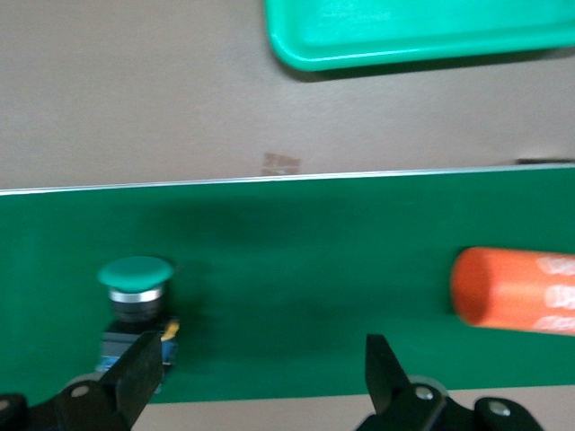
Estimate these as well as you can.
Prompt: How far ahead of your fingertips is the green button at (137,274), counting only the way the gripper faces?
Response: 0.048 m

Prompt: sideways offset the green button at (137,274) vs gripper
Response: 0.081 m left

Prompt: Approach-axis distance from fingertips to the green tray at (316,35), please.
Response: 0.116 m

